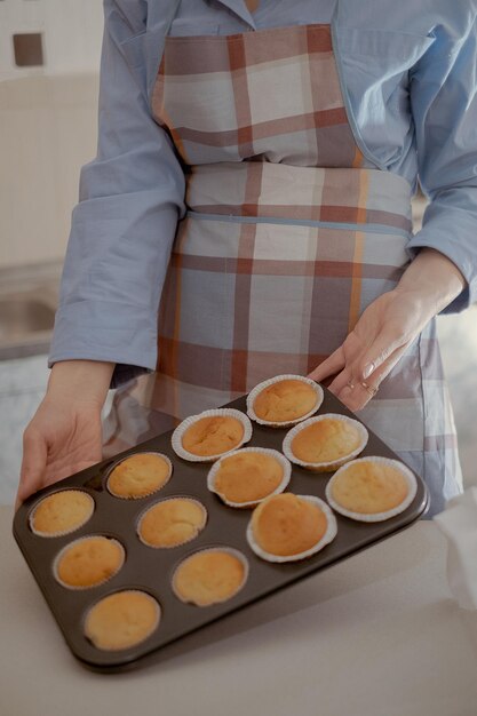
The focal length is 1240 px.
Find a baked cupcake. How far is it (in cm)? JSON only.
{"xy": [372, 488], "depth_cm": 101.5}
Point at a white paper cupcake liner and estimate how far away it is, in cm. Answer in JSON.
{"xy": [374, 515], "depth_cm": 100.0}
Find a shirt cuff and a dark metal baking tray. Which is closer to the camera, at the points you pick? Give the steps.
Shirt cuff: pixel (105, 337), depth ~ 124.1 cm
Dark metal baking tray: pixel (165, 559), depth ~ 100.5 cm
Comparison: 100.5 < 124.1
Closer to the camera: dark metal baking tray
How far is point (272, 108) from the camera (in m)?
1.226
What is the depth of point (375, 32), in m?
1.196
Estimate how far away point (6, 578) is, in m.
1.057
